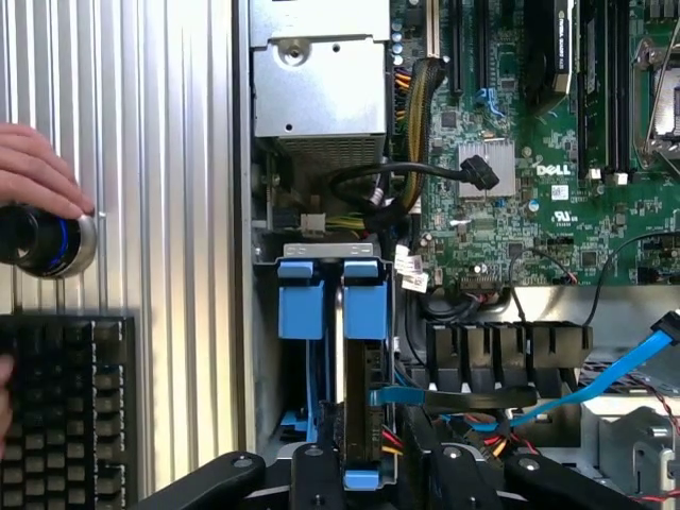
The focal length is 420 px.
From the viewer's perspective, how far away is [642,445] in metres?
0.211

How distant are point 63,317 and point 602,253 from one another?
0.456 m

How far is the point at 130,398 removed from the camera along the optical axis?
0.363 m

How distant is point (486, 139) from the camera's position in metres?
0.338

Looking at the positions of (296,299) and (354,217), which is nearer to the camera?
(296,299)

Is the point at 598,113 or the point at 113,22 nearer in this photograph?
the point at 598,113

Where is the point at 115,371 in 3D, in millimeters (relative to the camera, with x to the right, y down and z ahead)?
(-189, 94, 350)

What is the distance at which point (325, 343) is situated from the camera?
223 millimetres

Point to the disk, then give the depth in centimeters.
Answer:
[361,409], 21.3 centimeters

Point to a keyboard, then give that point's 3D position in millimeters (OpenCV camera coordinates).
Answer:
(65, 403), at (-229, 120, 346)

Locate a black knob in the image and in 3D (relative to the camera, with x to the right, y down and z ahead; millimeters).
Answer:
(43, 238), at (-240, -17, 335)

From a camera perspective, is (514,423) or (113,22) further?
(113,22)

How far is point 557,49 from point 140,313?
1.272 ft

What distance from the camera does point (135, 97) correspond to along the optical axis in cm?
37.9

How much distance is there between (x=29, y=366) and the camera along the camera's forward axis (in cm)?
34.8

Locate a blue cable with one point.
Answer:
(596, 384)

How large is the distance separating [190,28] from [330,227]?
0.251 metres

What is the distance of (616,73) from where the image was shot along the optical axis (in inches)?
12.58

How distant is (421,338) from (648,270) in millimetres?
186

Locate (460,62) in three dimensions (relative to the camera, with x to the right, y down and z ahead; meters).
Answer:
(0.097, -0.158, 0.332)

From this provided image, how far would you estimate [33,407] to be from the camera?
34.8 cm
